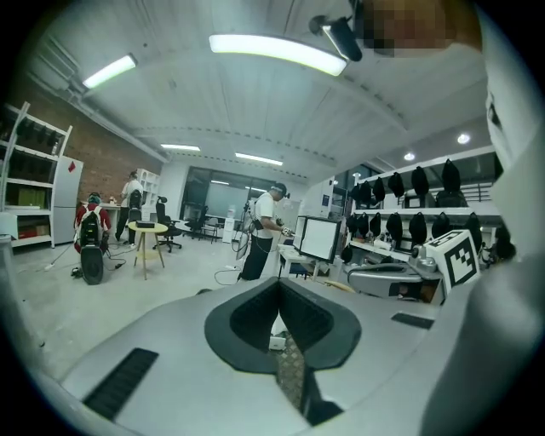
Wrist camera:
estimated 3D distance, point column 329, row 249 to point column 337, row 192 (m): 4.92
depth to point column 278, row 150 (m): 2.78
point column 209, row 135 rearward offset from point column 329, row 249 (m): 1.26
point column 337, row 192 vs point column 228, row 180 nearer: point column 228, row 180
